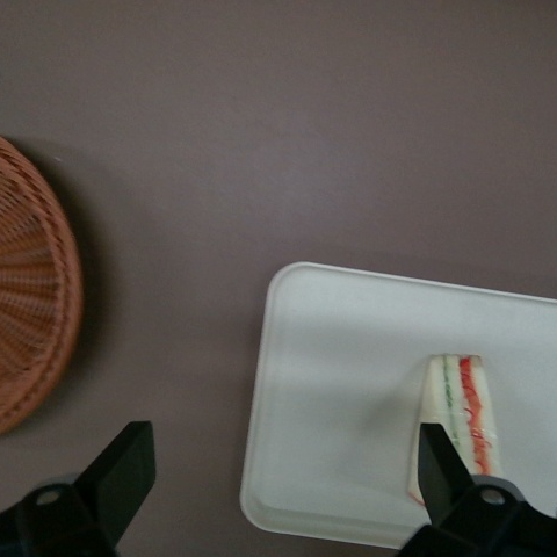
to reach the basket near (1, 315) do the jaws go right? Answer yes or no. Answer: No.
find the forward offset of the tray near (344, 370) from the fingertips along the gripper's axis Answer: About 25.7 cm.
Tell me whether the jaws would still fall short of the basket once pushed 49 cm along their axis. Answer yes or no. Answer: No.
The tray sits on which side of the fingers, left or right? Answer: Right.
